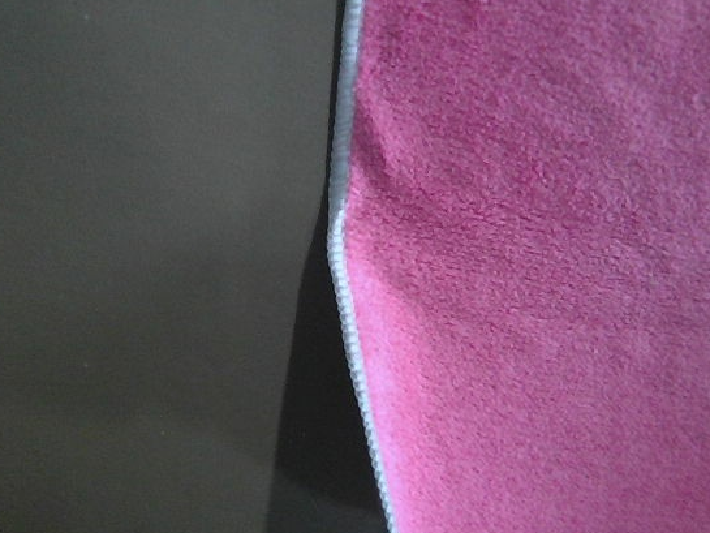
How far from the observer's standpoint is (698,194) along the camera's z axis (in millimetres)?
200

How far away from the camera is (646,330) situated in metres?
0.20

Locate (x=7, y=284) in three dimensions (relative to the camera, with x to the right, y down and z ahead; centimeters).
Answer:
(-11.1, 0.6, 19.3)

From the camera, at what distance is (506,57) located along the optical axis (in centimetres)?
19.7

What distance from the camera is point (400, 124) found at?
7.72 inches

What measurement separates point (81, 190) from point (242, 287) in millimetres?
59

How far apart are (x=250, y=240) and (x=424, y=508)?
105 millimetres

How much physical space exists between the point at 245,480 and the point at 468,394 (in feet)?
0.27

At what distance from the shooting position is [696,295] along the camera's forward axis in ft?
0.66

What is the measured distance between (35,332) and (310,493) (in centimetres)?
10.6

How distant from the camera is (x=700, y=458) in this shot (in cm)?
20.9

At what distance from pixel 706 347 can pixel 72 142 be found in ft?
0.72

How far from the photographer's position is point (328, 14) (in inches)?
7.91

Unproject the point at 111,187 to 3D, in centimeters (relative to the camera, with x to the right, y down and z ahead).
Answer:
(-7.8, -2.5, 19.6)

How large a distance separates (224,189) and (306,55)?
0.05 meters

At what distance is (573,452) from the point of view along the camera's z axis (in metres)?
0.20

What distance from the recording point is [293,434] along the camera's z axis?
0.688ft

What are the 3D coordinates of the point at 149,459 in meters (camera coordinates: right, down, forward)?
(-0.070, 0.065, 0.203)
